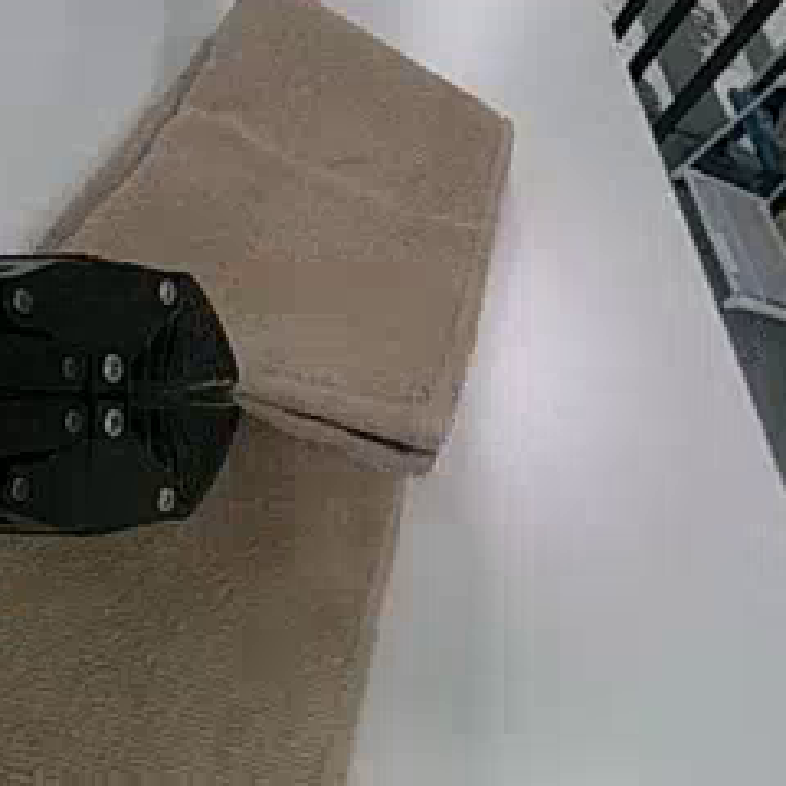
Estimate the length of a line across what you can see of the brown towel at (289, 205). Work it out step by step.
Physical size ~ 18.3 cm
Edges: (153, 114), (474, 329)
Size in pixels = sqrt((474 - 153)**2 + (329 - 114)**2) = 386 px
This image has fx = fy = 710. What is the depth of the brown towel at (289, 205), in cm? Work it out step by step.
Depth = focal length * physical size / size in pixels = 710 * 18.3 / 386 = 33.7 cm
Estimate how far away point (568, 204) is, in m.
0.479
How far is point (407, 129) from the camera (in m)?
0.397
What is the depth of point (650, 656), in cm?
32.0
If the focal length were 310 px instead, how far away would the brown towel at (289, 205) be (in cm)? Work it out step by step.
Depth = focal length * physical size / size in pixels = 310 * 18.3 / 386 = 14.7 cm
